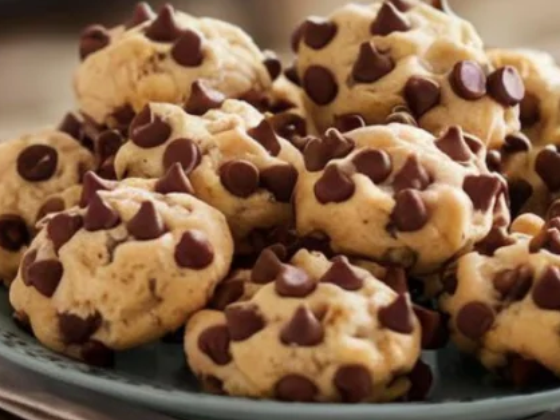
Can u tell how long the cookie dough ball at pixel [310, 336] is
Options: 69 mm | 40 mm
69 mm
